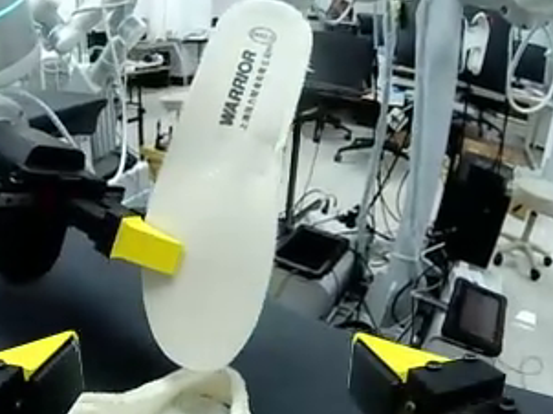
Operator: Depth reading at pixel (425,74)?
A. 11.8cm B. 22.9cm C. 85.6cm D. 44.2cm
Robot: C. 85.6cm
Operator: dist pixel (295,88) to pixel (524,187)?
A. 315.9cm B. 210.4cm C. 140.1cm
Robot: B. 210.4cm
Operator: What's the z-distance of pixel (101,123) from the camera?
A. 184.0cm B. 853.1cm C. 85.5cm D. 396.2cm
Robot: A. 184.0cm
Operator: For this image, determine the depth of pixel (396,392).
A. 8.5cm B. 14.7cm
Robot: A. 8.5cm
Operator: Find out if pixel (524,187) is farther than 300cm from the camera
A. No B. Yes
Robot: A. No
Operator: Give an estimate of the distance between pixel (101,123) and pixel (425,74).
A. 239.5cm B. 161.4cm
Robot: B. 161.4cm
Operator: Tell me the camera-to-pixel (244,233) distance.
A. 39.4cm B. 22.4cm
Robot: B. 22.4cm
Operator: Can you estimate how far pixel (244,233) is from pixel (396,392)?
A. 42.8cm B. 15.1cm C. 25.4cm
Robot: B. 15.1cm
